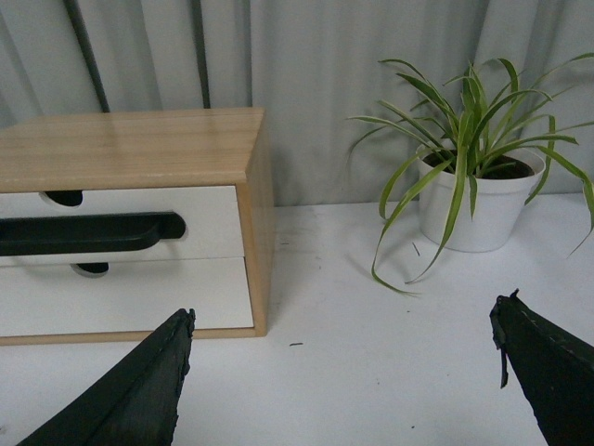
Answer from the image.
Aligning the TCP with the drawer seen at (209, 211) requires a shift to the left.
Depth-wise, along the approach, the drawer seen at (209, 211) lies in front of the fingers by 23 cm.
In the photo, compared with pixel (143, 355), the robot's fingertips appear higher.
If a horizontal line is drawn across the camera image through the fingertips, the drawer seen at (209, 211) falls above it.
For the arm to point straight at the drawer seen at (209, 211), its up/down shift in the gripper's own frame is 9 cm down.
